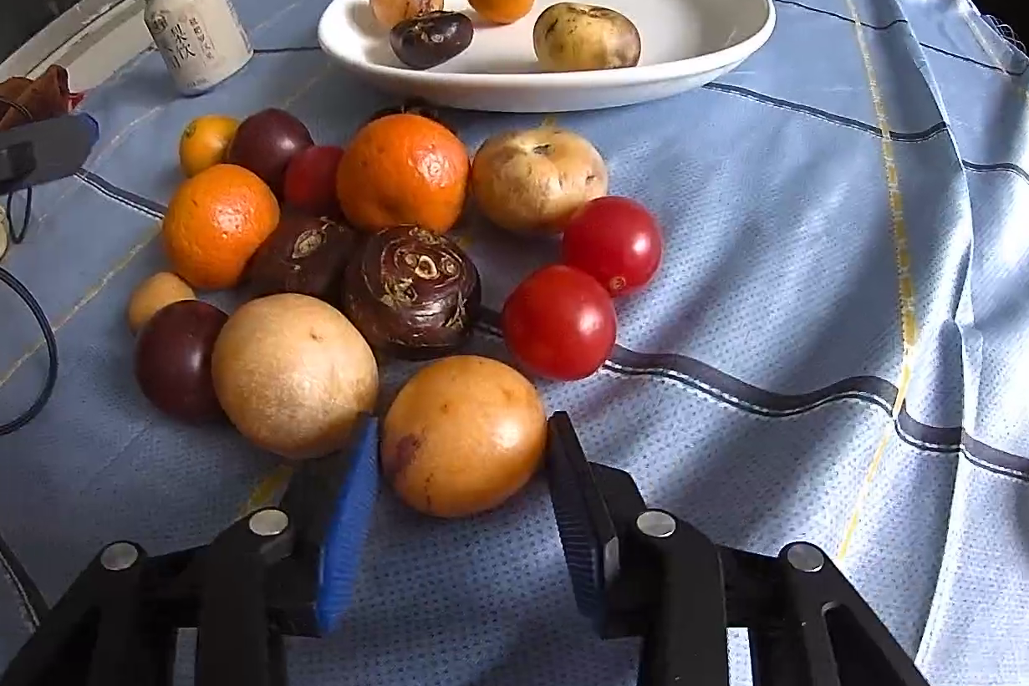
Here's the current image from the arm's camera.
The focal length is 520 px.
The physical width of the orange-yellow fruit comes out to 3.7 centimeters.
From where the picture was taken, the orange-yellow fruit is about 10.7 centimeters away.
